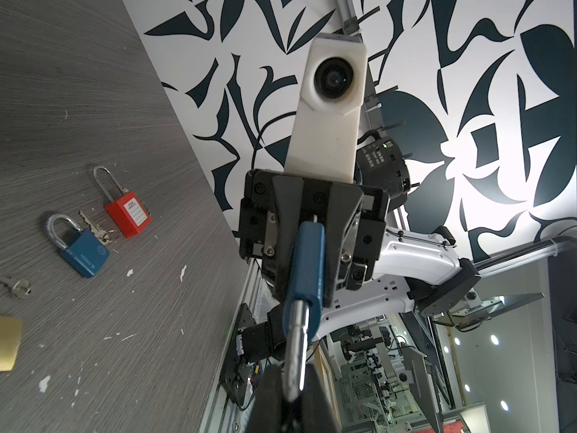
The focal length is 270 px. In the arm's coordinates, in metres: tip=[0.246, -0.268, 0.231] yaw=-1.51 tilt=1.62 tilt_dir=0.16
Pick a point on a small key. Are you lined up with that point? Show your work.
Small key: pixel (20, 285)
Where the gripper would land, going straight down: left of the image
Gap right in the image ≈ -0.056 m, after correcting for the viewing angle (in raw pixels, the point is right of the landing spot)
Gap up in the image ≈ 0.121 m
Image right, in the arm's axes = (cos(yaw), sin(yaw)) = (cos(-1.51), sin(-1.51)) = (0.061, -0.998)
Image up, in the arm's axes = (-sin(yaw), cos(yaw)) = (0.998, 0.061)
Move = gap right * image right + gap up * image up = -0.056 * (0.061, -0.998) + 0.121 * (0.998, 0.061) = (0.117, 0.063) m
Goal = tip + move = (0.246, -0.268) + (0.117, 0.063) = (0.363, -0.205) m
Length of the move = sqrt(0.117^2 + 0.063^2) = 0.133 m
Lined up (within 0.02 m)? 0.133 >= 0.02, so no
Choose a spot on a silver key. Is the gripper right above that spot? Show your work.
Silver key: pixel (102, 234)
Where the gripper would land, going straight down: left of the image
Gap right in the image ≈ -0.057 m, after correcting for the viewing angle (in raw pixels, the point is right of the landing spot)
Gap up in the image ≈ 0.220 m
Image right, in the arm's axes = (cos(yaw), sin(yaw)) = (cos(-1.51), sin(-1.51)) = (0.061, -0.998)
Image up, in the arm's axes = (-sin(yaw), cos(yaw)) = (0.998, 0.061)
Move = gap right * image right + gap up * image up = -0.057 * (0.061, -0.998) + 0.220 * (0.998, 0.061) = (0.216, 0.070) m
Goal = tip + move = (0.246, -0.268) + (0.216, 0.070) = (0.462, -0.198) m
Length of the move = sqrt(0.216^2 + 0.070^2) = 0.227 m
Lined up (within 0.02 m)? 0.227 >= 0.02, so no
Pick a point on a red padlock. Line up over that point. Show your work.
Red padlock: pixel (126, 209)
Where the gripper would land, going straight down: left of the image
Gap right in the image ≈ -0.068 m, after correcting for the viewing angle (in raw pixels, the point is right of the landing spot)
Gap up in the image ≈ 0.252 m
Image right, in the arm's axes = (cos(yaw), sin(yaw)) = (cos(-1.51), sin(-1.51)) = (0.061, -0.998)
Image up, in the arm's axes = (-sin(yaw), cos(yaw)) = (0.998, 0.061)
Move = gap right * image right + gap up * image up = -0.068 * (0.061, -0.998) + 0.252 * (0.998, 0.061) = (0.247, 0.083) m
Goal = tip + move = (0.246, -0.268) + (0.247, 0.083) = (0.493, -0.185) m
Length of the move = sqrt(0.247^2 + 0.083^2) = 0.261 m
Lined up before moving (within 0.02 m)? 0.261 >= 0.02, so no
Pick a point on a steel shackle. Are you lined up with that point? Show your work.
Steel shackle: pixel (54, 217)
Where the gripper would land, going straight down: left of the image
Gap right in the image ≈ -0.091 m, after correcting for the viewing angle (in raw pixels, the point is right of the landing spot)
Gap up in the image ≈ 0.175 m
Image right, in the arm's axes = (cos(yaw), sin(yaw)) = (cos(-1.51), sin(-1.51)) = (0.061, -0.998)
Image up, in the arm's axes = (-sin(yaw), cos(yaw)) = (0.998, 0.061)
Move = gap right * image right + gap up * image up = -0.091 * (0.061, -0.998) + 0.175 * (0.998, 0.061) = (0.169, 0.101) m
Goal = tip + move = (0.246, -0.268) + (0.169, 0.101) = (0.415, -0.167) m
Length of the move = sqrt(0.169^2 + 0.101^2) = 0.197 m
Lined up (within 0.02 m)? 0.197 >= 0.02, so no
